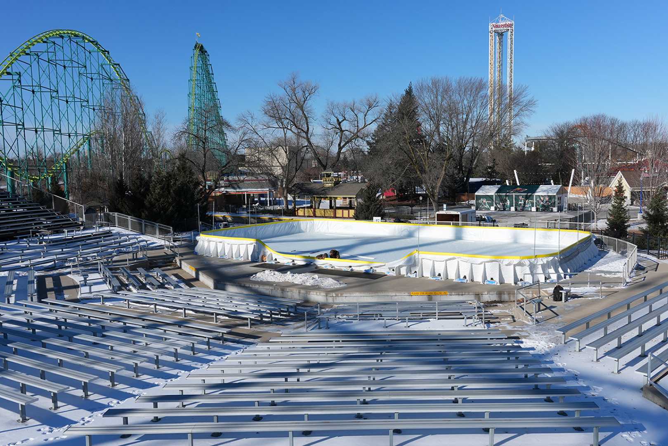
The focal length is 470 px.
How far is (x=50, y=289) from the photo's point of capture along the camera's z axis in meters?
18.3

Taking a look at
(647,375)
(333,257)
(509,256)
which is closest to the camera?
(647,375)

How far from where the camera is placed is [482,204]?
58000mm

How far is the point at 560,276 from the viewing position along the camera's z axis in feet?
62.0

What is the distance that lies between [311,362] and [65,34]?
45.9 metres

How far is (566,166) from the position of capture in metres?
74.6

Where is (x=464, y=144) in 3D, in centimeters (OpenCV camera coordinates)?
(1639, -983, 5925)

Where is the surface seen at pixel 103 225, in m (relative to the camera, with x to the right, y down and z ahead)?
(-15.06, 0.15, 30.83)

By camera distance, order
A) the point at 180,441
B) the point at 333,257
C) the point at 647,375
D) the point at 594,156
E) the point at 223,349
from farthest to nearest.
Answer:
the point at 594,156 > the point at 333,257 > the point at 223,349 > the point at 647,375 > the point at 180,441

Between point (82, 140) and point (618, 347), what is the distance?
54.0 meters

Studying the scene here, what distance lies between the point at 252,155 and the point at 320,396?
148 ft

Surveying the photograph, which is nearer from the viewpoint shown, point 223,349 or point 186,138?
point 223,349

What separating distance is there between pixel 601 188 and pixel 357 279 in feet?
127

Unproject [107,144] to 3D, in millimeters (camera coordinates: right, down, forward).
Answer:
(-22408, -7790, 46719)

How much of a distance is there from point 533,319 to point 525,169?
63205mm

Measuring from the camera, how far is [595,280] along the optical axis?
705 inches

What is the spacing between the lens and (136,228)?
99.4ft

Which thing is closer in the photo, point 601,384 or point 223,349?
point 601,384

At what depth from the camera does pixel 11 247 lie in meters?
23.9

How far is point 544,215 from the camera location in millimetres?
49156

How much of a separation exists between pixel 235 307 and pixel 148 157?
4628 centimetres

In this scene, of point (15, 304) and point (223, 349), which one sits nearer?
point (223, 349)

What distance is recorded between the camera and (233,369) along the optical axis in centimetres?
924
